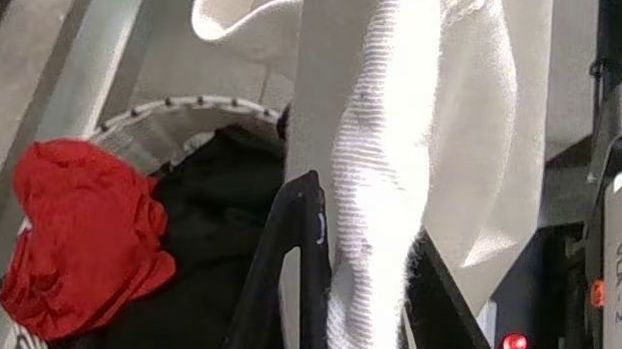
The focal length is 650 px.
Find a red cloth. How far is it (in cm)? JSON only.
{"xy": [92, 263], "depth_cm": 61.5}
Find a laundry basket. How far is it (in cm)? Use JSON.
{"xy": [154, 134], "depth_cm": 71.7}
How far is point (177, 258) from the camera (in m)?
0.638
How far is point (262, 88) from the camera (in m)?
1.082
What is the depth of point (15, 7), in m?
0.852
